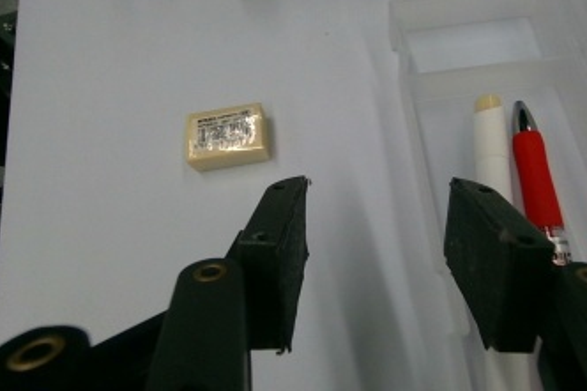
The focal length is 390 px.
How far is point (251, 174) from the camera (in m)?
0.165
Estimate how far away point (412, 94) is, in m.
0.168
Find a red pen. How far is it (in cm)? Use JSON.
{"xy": [534, 170], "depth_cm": 14.4}
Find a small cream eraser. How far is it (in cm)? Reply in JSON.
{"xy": [227, 133], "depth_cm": 15.9}
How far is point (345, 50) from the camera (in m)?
0.186
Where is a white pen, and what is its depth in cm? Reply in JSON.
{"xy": [494, 147], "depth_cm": 14.9}
